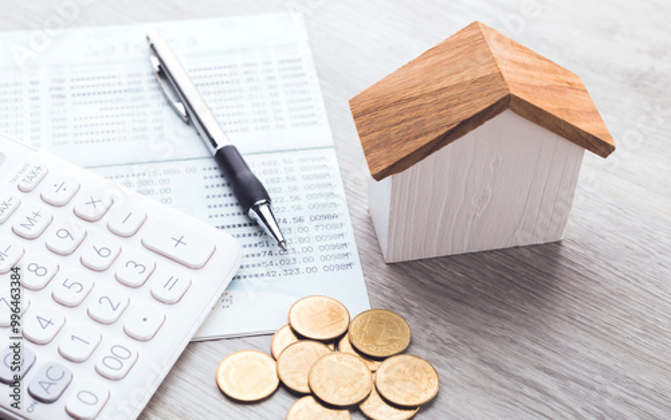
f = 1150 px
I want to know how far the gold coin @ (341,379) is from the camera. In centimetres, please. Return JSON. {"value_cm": 43.6}
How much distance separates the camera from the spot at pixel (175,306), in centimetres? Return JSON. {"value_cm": 45.2}
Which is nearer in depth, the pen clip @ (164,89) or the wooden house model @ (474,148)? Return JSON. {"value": "wooden house model"}
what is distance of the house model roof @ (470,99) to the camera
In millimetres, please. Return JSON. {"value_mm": 434}
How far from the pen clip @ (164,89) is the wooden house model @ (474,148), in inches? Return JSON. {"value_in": 7.1}
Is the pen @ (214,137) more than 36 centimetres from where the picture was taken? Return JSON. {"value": true}
